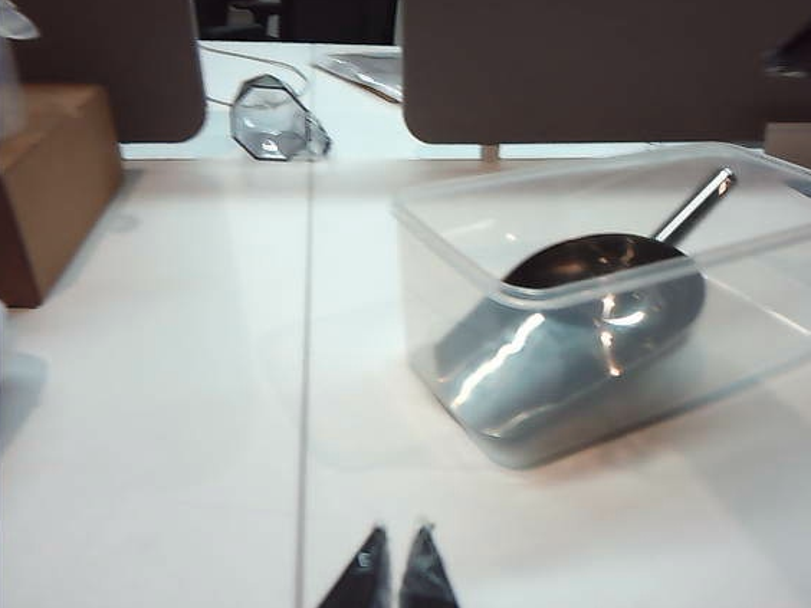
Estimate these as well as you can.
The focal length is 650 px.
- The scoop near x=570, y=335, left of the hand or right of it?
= right
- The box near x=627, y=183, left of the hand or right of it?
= right
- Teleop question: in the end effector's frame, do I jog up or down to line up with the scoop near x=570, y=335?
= down
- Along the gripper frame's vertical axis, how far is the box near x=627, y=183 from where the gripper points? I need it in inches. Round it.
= down 3
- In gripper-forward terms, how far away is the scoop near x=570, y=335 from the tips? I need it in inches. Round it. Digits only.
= 7
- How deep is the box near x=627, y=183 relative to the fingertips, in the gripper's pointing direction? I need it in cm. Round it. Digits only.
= 37
